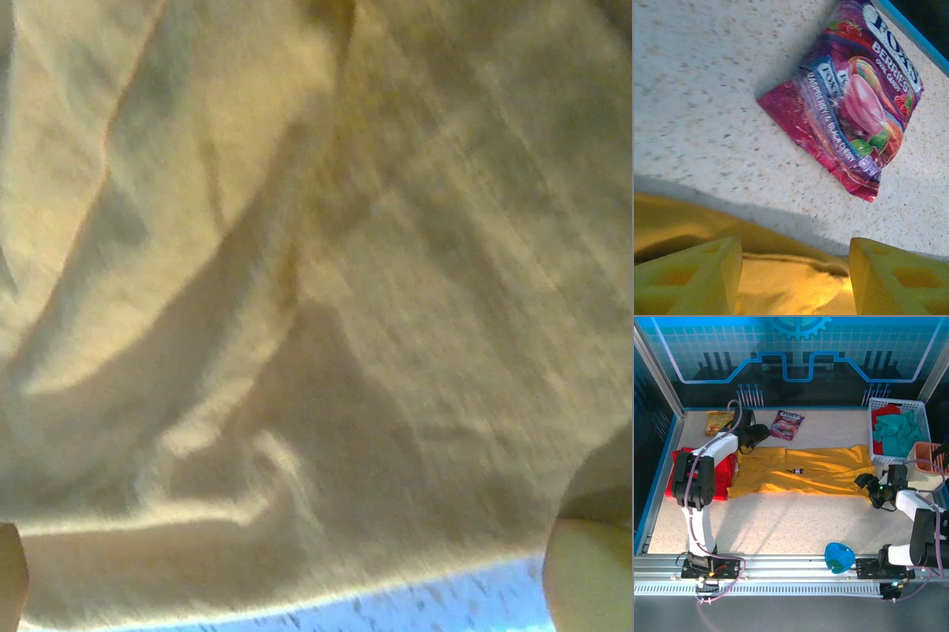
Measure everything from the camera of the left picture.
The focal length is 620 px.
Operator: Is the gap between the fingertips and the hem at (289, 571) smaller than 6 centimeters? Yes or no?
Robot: yes
